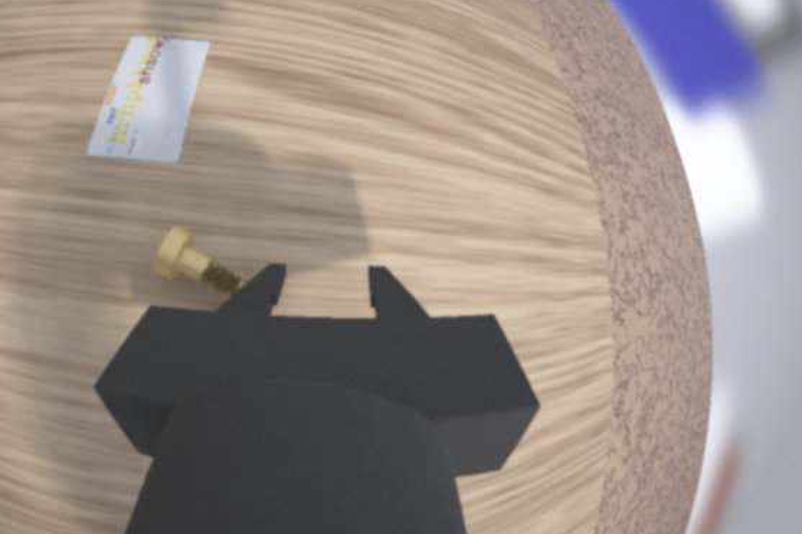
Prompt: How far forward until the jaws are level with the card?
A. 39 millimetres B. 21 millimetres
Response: A

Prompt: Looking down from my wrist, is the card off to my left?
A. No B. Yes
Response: B

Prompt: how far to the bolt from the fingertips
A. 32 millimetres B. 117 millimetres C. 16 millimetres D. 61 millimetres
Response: D

